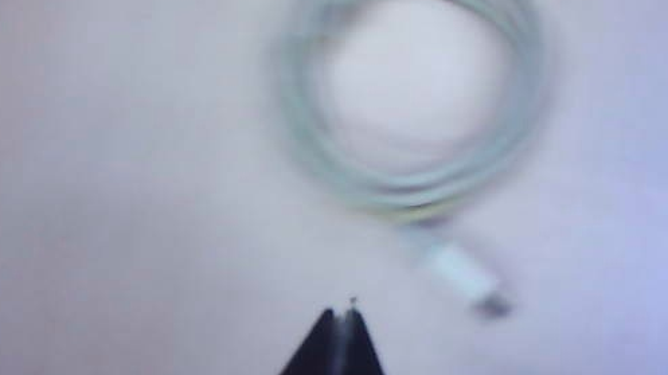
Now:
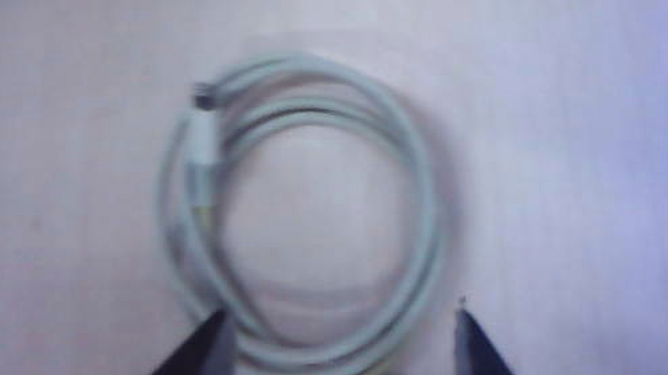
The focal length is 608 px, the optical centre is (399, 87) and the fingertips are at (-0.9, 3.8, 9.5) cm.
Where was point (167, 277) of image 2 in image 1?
[279, 83]
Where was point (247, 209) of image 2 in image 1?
[363, 50]
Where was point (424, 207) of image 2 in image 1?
[530, 80]
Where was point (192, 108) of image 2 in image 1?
out of view
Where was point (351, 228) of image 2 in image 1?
[450, 90]
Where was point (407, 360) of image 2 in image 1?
[467, 210]
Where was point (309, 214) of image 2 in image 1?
[415, 70]
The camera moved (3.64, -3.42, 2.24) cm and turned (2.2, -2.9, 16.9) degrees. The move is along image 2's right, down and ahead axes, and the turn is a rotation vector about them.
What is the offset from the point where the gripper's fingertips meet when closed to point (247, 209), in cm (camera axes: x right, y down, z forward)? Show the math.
In image 1: (363, 50)
Lens distortion: small
With the camera's turn undone = (363, 50) rotated by (-2.2, 2.9, -16.9) degrees = (388, 81)
Disparity in x = 388 - 247 = 141 px
Pixels from centre = 388 - 399 = -11 px
Depth = (focal length · move right - pixels from centre · move ahead) / disparity = (608 · 3.64 - (-11) · 2.24) / 141 = (2213.12 - (-24.64)) / 141 = 2237.76 / 141 = 15.9 cm
Right of the camera = (x - centre x) · depth / focal length = (247 - 399) · 15.9 / 608 = -4.0 cm
Down from the camera = (y - centre y) · depth / focal length = (209 - 87) · 15.9 / 608 = 3.2 cm
Offset = (right, down, depth) - fingertips = (-4.0, 3.2, 15.9) - (-0.9, 3.8, 9.5) = (-3.1, -0.6, 6.4) cm
If I closed now, would that point be between the fingertips? no
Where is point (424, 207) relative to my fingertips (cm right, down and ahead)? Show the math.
In image 1: (530, 80)
Lens distortion: small
With the camera's turn undone = (530, 80) rotated by (-2.2, 2.9, -16.9) degrees = (558, 60)
Disparity in y = 60 - 207 = -147 px
Pixels from centre = 60 - 87 = -27 px
Depth = (focal length · move down - pixels from centre · move ahead) / disparity = (608 · (-3.42) - (-27) · 2.24) / (-147) = (-2079.36 - (-60.48)) / (-147) = -2018.88 / (-147) = 13.7 cm
Right of the camera = (x - centre x) · depth / focal length = (424 - 399) · 13.7 / 608 = 0.6 cm
Down from the camera = (y - centre y) · depth / focal length = (207 - 87) · 13.7 / 608 = 2.7 cm
Offset = (right, down, depth) - fingertips = (0.6, 2.7, 13.7) - (-0.9, 3.8, 9.5) = (1.5, -1.1, 4.2) cm
If I closed now, would that point be between the fingertips? no
